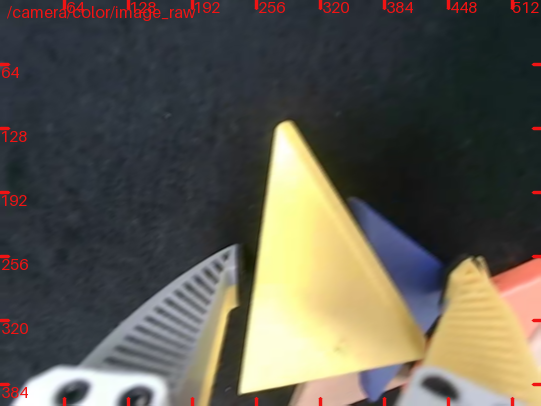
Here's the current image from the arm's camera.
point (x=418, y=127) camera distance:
9.1cm.
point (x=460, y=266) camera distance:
10.6cm.
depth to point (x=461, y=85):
8.6cm.
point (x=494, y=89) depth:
8.7cm.
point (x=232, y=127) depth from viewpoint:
9.0cm.
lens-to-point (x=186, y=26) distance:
8.0cm.
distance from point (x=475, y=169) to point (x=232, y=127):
6.1cm.
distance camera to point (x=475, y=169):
9.6cm.
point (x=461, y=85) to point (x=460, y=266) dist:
4.9cm.
